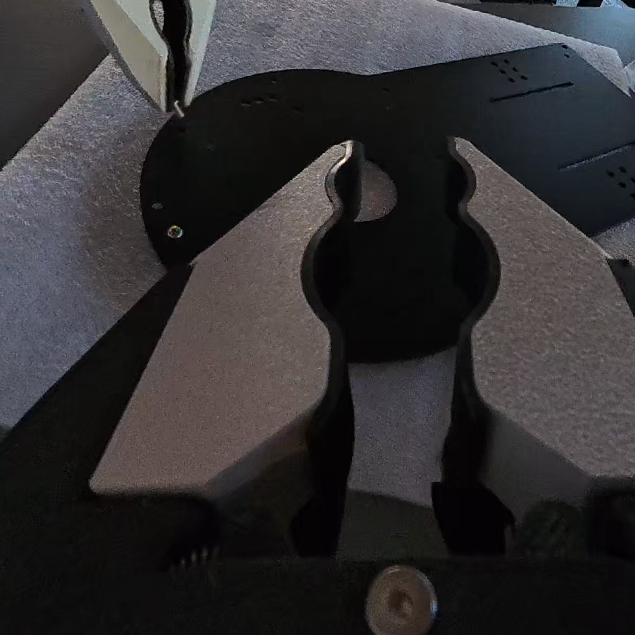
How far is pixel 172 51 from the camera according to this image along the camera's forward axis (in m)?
0.224

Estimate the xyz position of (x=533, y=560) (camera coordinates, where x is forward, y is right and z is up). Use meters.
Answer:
(0.056, 0.020, -0.021)

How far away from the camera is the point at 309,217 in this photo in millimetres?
105

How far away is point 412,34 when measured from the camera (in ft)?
1.043

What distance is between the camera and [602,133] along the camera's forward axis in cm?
28.7

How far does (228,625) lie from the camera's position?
5.7 centimetres

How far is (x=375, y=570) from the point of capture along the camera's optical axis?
0.058 m

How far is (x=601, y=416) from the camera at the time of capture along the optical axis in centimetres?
7.0

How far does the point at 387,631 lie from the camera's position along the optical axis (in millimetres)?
59

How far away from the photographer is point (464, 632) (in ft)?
0.176
